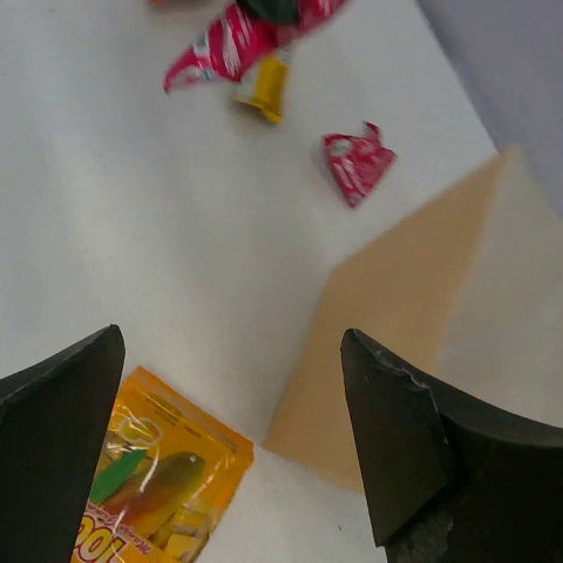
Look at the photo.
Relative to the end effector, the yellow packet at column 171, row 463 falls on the left.
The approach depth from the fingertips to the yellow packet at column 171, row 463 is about 4 cm.
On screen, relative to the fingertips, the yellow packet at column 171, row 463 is lower.
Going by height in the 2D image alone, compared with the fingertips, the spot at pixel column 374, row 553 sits lower.
